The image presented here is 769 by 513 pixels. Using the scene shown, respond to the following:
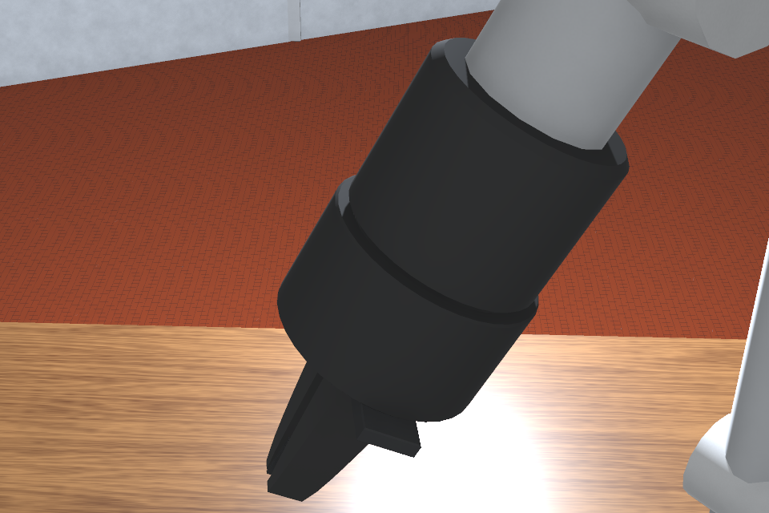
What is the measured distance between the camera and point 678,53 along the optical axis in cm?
380.6

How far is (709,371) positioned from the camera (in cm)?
110.4

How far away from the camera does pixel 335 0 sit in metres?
3.834

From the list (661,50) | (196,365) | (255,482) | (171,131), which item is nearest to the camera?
(661,50)

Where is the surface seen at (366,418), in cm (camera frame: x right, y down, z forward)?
(-0.6, 5.3, 36.8)

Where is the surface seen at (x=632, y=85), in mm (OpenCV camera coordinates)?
(74, -51, 333)

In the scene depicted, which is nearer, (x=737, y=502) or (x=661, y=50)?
(x=661, y=50)

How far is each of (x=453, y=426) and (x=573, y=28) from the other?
744mm

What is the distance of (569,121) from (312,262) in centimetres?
9.9

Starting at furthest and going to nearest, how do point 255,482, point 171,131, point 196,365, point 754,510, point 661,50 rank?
point 171,131, point 196,365, point 255,482, point 754,510, point 661,50

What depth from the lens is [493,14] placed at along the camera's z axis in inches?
13.62

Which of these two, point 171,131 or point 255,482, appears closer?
point 255,482

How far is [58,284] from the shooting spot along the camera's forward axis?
260.4 cm

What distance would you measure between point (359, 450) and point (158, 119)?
303.1cm

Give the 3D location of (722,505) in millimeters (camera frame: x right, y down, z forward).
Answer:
(234, 172, 777)

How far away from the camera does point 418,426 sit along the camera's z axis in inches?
40.59

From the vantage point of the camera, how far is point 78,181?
3.011 m

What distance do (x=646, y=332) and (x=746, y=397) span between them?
178.5 centimetres

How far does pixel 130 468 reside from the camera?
3.213 feet

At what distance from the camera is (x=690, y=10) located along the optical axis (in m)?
0.294

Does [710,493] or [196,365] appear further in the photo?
[196,365]

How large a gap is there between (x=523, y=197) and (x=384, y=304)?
57 millimetres

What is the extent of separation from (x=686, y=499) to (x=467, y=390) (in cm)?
64.1
